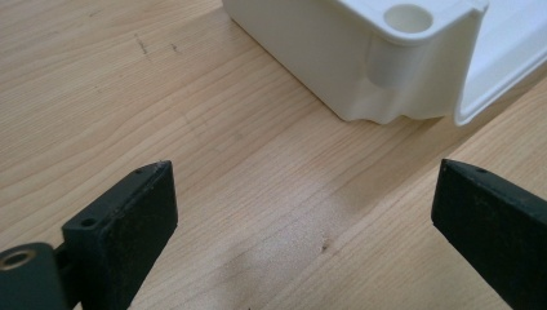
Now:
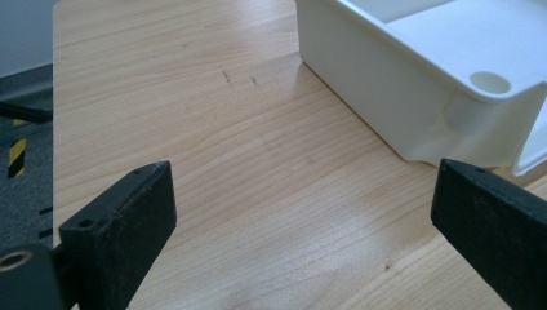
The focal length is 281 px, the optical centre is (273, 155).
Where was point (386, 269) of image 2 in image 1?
[323, 250]
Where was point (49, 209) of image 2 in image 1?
hidden
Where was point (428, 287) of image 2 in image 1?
[369, 263]
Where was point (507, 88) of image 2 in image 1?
[429, 23]
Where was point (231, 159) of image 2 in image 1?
[150, 146]
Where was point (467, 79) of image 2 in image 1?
[381, 18]
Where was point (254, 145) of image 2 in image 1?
[176, 126]
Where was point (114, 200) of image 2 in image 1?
on the gripper
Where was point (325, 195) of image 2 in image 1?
[256, 174]
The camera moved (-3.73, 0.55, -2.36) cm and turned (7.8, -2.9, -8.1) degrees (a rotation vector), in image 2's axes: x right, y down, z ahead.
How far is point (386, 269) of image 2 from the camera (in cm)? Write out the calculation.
Same point in image 1: (323, 250)
Lens distortion: small
Without the rotation = (323, 250) rotated by (-7.8, 2.9, 8.1) degrees = (324, 304)
Parallax in x = 324 - 386 = -62 px
Pixels from centre = 324 - 273 = 51 px
Depth = (focal length × move right - pixels from centre × move ahead) / parallax = (281 × (-3.73) - 51 × (-2.36)) / (-62) = (-1048.13 - (-120.36)) / (-62) = -927.77 / (-62) = 15.0 cm
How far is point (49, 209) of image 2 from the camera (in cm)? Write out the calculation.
Same point in image 1: hidden, so can't triangulate
Estimated depth ≈ 88.1 cm
